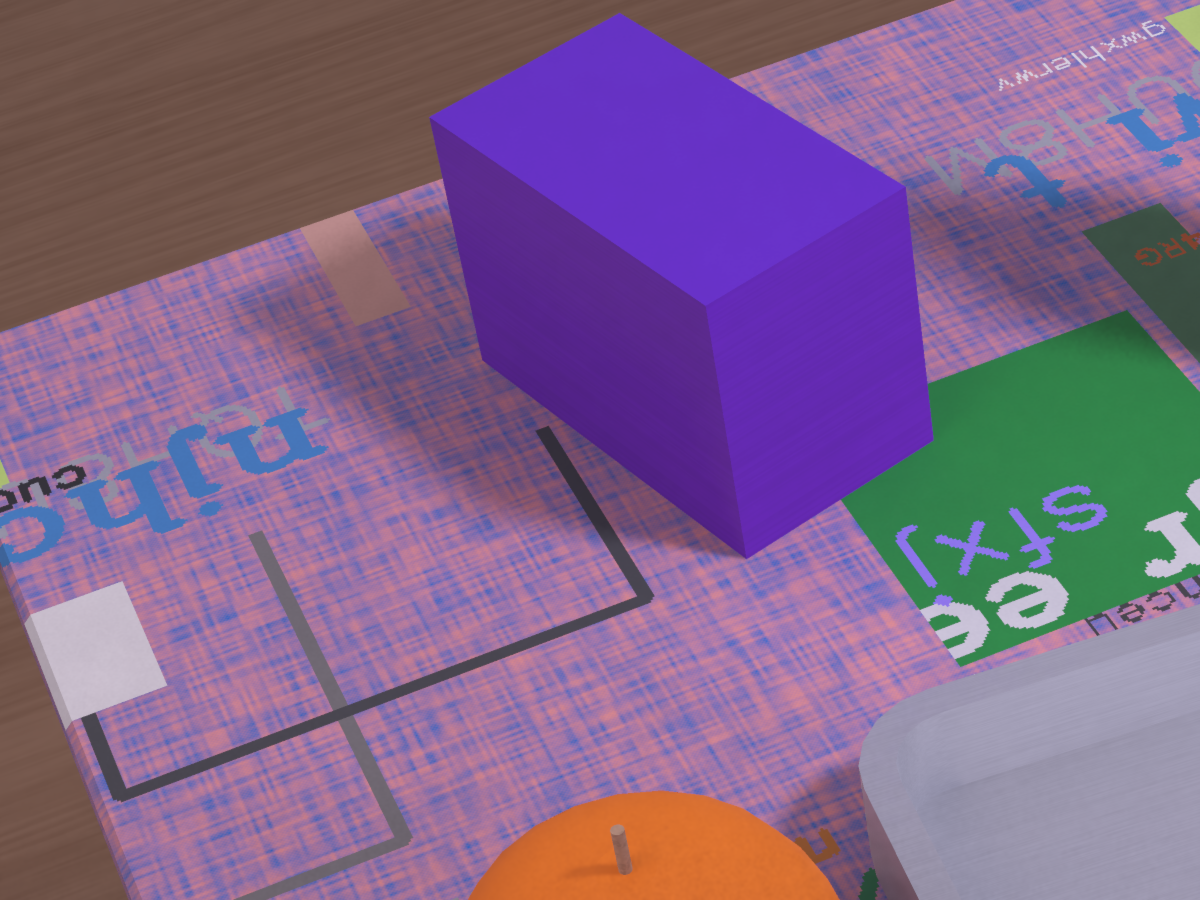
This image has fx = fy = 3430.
Input: From the camera's point of view, is the block seen at (689, 279) more than 40 centimetres away? Answer in JSON.
Output: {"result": true}
Input: How far into the scene is the spot at (550, 44), counting from the camera? I need it in centimetres. Answer in JSON.
Output: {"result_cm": 236.7}
Input: Camera distance of the spot at (766, 501)? I need it in centimetres. Answer in JSON.
Output: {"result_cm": 75.8}
Input: For the spot at (128, 227) and the spot at (837, 234), which is farther from the camera? Answer in JSON.
Output: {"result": "spot at (128, 227)"}
Input: How far away from the viewer does the spot at (1168, 645) sit? I need it in centimetres. Answer in JSON.
Output: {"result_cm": 69.0}
Input: which of the spot at (587, 24) and the spot at (477, 324) does the camera see from farther away
Answer in JSON.
Output: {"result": "spot at (587, 24)"}
Input: how far is it the spot at (1168, 645) to the spot at (128, 227)
I need it in centimetres. Answer in JSON.
Output: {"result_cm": 165.2}
